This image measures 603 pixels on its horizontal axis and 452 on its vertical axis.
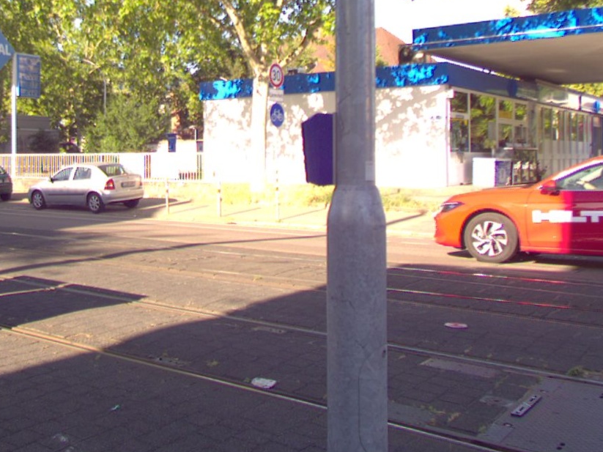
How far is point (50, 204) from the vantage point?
2182 cm

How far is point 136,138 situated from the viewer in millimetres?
30932

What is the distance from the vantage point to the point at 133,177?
2106 centimetres

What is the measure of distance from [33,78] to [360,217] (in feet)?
60.8

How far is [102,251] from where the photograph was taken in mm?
10281

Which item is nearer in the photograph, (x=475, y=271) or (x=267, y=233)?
(x=475, y=271)

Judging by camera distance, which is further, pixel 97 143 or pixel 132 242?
pixel 97 143

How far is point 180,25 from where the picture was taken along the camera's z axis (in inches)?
942

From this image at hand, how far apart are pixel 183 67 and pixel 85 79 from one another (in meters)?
7.99

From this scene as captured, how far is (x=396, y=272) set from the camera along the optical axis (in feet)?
29.7

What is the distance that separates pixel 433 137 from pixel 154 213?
9228 mm

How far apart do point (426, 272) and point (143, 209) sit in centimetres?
1385

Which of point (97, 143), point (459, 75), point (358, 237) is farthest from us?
point (97, 143)

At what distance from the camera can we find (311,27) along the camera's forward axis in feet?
65.6

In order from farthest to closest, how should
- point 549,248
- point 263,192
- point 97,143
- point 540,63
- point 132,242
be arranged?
point 97,143
point 540,63
point 263,192
point 132,242
point 549,248

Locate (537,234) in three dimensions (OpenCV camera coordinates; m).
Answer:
(2.88, 0.07, 9.99)

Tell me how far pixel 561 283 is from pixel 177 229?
8.12m

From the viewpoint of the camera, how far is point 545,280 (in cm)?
882

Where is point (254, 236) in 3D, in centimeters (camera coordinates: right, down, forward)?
(-92, 20, 1420)

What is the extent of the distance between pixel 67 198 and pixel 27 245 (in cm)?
1049

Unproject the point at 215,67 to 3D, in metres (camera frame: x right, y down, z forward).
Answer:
(-7.06, -12.64, 59.37)

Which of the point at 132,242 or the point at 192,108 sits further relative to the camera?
the point at 192,108

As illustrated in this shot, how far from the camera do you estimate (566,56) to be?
26682 mm
